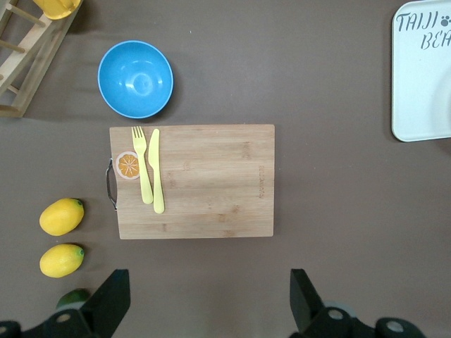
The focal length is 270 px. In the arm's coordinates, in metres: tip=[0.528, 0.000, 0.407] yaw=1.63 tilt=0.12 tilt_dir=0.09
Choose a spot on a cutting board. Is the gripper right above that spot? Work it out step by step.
Cutting board: pixel (216, 167)
Spot straight below the gripper: (221, 162)
Gap right in the image: about -0.011 m
Gap up in the image: about -0.010 m
Image right, in the arm's axes = (cos(yaw), sin(yaw)) = (cos(1.63), sin(1.63)) = (-0.059, 0.998)
Image up, in the arm's axes = (-sin(yaw), cos(yaw)) = (-0.998, -0.059)
Move = gap right * image right + gap up * image up = -0.011 * (-0.059, 0.998) + (-0.010) * (-0.998, -0.059) = (0.011, -0.010) m
New position = tip + move = (0.528, 0.000) + (0.011, -0.010) = (0.539, -0.010) m
Distance to move = sqrt(0.011^2 + (-0.010)^2) = 0.015 m
Lined up (within 0.02 m)? 0.015 < 0.02, so yes
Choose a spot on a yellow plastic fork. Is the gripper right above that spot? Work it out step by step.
Yellow plastic fork: pixel (139, 144)
Spot straight below the gripper: (221, 162)
Gap right in the image: about -0.161 m
Gap up in the image: about 0.040 m
Image right, in the arm's axes = (cos(yaw), sin(yaw)) = (cos(1.63), sin(1.63)) = (-0.059, 0.998)
Image up, in the arm's axes = (-sin(yaw), cos(yaw)) = (-0.998, -0.059)
Move = gap right * image right + gap up * image up = -0.161 * (-0.059, 0.998) + 0.040 * (-0.998, -0.059) = (-0.030, -0.163) m
New position = tip + move = (0.528, 0.000) + (-0.030, -0.163) = (0.498, -0.163) m
Distance to move = sqrt((-0.030)^2 + (-0.163)^2) = 0.166 m
Lined up (within 0.02 m)? 0.166 >= 0.02, so no
